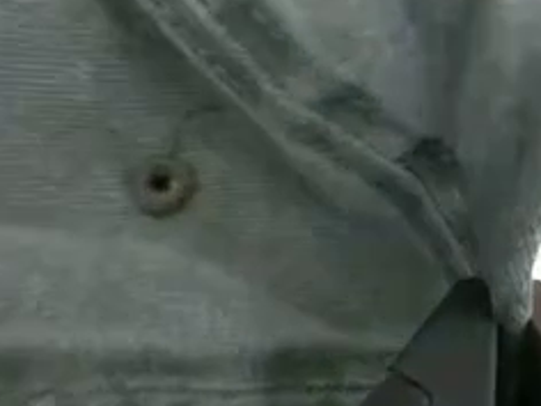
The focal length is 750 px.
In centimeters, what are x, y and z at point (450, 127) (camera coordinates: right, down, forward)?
(2.7, -1.1, 10.6)

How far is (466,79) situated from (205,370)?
6.9cm

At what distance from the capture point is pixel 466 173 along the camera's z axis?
0.103 metres

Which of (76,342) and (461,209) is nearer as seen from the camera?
(461,209)

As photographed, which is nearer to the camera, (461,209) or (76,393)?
(461,209)

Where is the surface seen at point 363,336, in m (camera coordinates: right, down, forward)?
(0.016, 0.022, 0.124)

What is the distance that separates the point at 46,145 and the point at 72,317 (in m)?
0.032

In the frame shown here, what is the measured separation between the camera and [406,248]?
11.7cm

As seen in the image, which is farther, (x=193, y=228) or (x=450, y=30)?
(x=193, y=228)

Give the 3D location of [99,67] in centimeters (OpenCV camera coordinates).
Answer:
(-3.0, -2.5, 14.3)

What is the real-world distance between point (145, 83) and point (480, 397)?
9.4 cm

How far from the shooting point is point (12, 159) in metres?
0.147

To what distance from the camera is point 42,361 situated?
0.464 ft

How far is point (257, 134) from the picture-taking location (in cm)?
13.3

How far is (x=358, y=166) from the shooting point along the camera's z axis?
122 mm

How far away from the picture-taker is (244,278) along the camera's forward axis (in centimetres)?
13.5

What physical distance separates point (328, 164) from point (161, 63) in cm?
3.7

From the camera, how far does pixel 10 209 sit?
14.7 cm

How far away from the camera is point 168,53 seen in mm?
138

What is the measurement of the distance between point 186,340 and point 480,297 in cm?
6.1

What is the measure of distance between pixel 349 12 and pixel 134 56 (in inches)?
1.70
